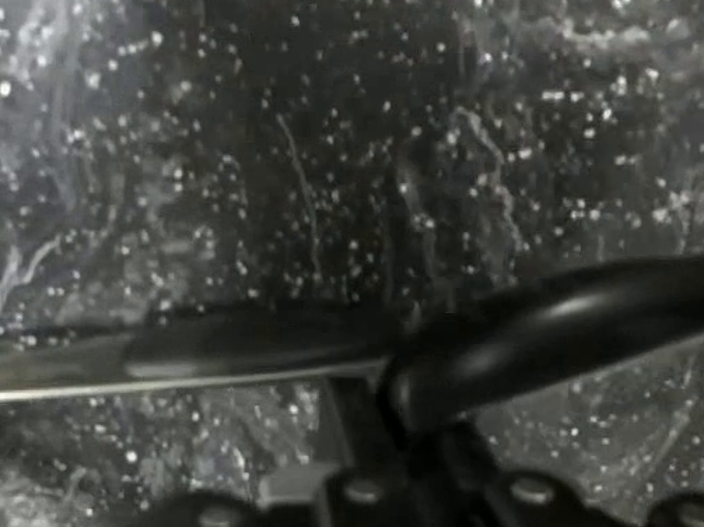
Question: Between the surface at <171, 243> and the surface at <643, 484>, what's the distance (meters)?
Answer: around 0.114 m

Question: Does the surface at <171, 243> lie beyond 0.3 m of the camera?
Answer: nope

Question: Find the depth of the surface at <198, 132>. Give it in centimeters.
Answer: around 18.0 cm

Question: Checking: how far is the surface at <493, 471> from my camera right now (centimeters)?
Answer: around 13.9 cm

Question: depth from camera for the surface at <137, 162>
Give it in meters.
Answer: around 0.181 m

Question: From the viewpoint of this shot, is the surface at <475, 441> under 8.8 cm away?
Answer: nope

